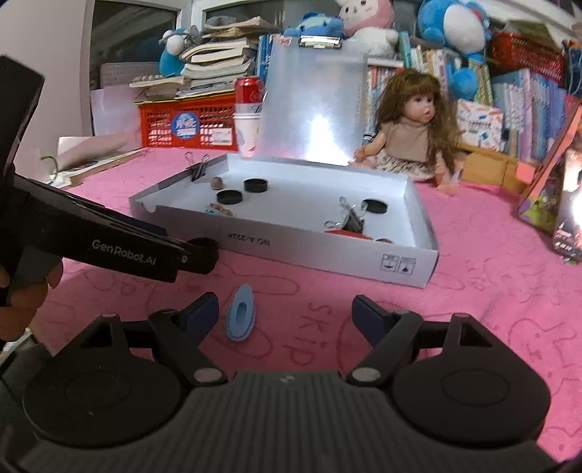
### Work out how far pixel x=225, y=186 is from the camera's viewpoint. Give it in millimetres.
388mm from the camera.

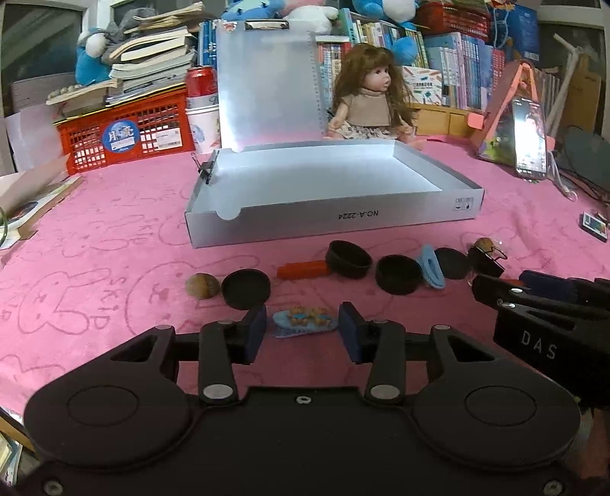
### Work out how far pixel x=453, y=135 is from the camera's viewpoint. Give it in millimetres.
656mm from the camera.

